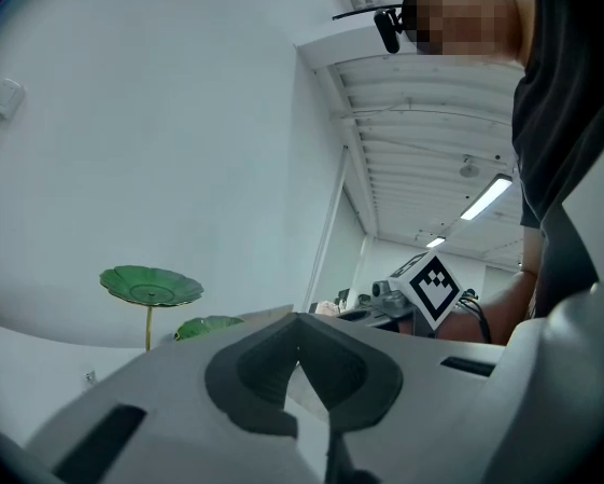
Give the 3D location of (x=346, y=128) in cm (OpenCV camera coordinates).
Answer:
(45.1, -112.1, 138.7)

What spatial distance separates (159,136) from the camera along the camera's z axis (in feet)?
1.117

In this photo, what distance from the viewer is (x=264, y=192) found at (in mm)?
803

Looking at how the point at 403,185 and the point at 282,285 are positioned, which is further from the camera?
the point at 403,185

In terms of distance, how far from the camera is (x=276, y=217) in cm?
92.9

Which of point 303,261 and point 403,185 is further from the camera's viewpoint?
point 403,185

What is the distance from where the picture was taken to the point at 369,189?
2.643m

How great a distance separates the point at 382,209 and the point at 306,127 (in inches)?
119.74

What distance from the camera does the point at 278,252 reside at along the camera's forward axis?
3.347 ft

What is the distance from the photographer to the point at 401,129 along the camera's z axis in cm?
135.4

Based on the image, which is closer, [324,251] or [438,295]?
[438,295]

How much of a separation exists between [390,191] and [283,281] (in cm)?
255.0

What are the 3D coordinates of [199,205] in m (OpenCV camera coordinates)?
(-0.377, -0.132, 0.529)

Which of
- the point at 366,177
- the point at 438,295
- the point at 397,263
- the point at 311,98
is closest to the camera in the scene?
the point at 438,295

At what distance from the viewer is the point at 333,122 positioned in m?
1.296

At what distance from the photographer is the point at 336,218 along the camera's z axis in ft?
7.638

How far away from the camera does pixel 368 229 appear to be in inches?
175.71

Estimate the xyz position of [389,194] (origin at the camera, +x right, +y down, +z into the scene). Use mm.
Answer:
(1628, -864, 2761)

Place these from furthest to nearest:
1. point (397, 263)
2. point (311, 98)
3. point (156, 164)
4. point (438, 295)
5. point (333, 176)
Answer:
point (397, 263)
point (333, 176)
point (311, 98)
point (156, 164)
point (438, 295)

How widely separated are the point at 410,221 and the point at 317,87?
11.913 ft

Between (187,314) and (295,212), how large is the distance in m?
0.846

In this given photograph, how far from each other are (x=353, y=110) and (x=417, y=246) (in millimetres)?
4532

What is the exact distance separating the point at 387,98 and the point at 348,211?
190.2 cm
